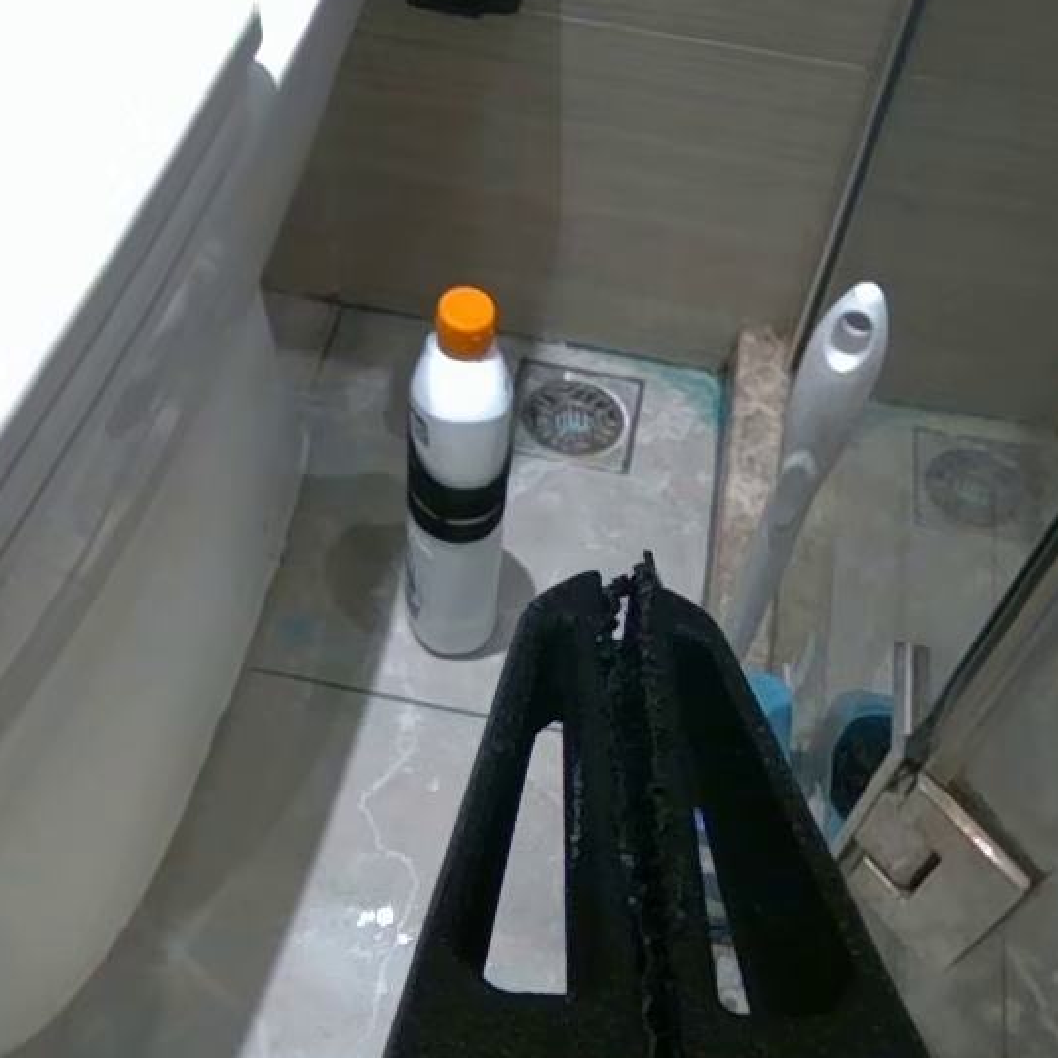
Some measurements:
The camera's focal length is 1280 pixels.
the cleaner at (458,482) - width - 57 millimeters
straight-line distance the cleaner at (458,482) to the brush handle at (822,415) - 292 millimeters
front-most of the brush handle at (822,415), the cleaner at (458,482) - the brush handle
